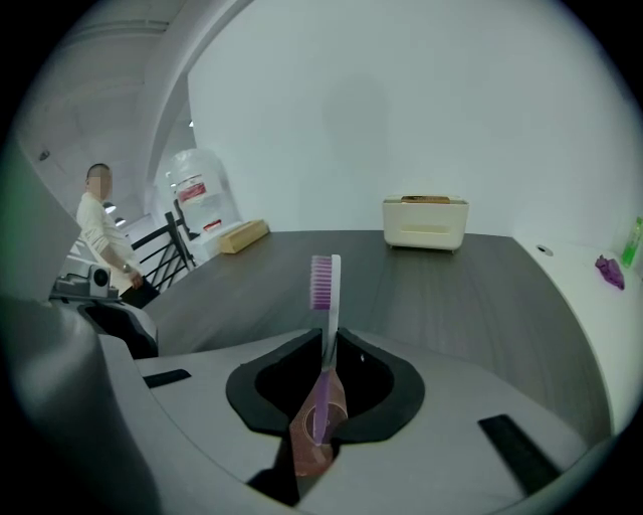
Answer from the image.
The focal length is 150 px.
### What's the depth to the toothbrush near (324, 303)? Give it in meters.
Roughly 0.100 meters

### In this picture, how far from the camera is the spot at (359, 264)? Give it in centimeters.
Roughly 36.3 centimeters

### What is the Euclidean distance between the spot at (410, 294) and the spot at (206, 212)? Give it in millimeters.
Roughly 864 millimeters

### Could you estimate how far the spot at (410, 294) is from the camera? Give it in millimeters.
Roughly 249 millimeters

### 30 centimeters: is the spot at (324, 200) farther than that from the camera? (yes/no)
Yes

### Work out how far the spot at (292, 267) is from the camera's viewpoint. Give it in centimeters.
Roughly 40.3 centimeters

